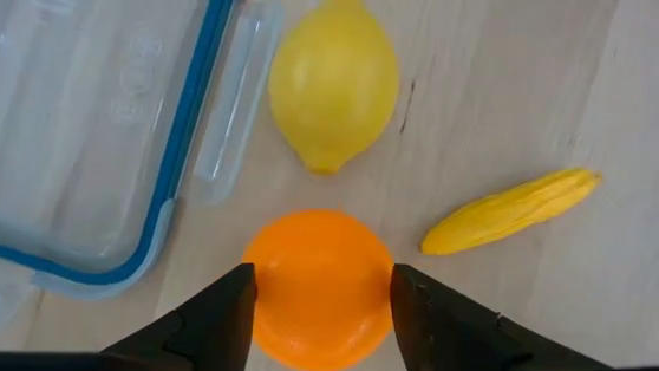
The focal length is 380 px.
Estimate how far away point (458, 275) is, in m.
0.145
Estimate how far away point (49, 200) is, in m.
0.141
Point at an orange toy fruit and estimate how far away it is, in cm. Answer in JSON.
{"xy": [323, 290], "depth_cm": 10.6}
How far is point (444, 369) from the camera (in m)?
0.073
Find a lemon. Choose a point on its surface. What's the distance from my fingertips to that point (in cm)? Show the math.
Where the fingertips would meet: at (320, 283), depth ≈ 11.0 cm
Lemon: at (332, 83), depth ≈ 10.9 cm
Forward = object depth − fingertip depth = 10.9 − 11.0 = -0.1 cm
Right of the fingertips ≈ 0.4 cm
Down from the fingertips ≈ -5.7 cm
Distance = √(forward² + right² + down²) = √((-0.1)² + 0.4² + (-5.7)²) = 5.7 cm
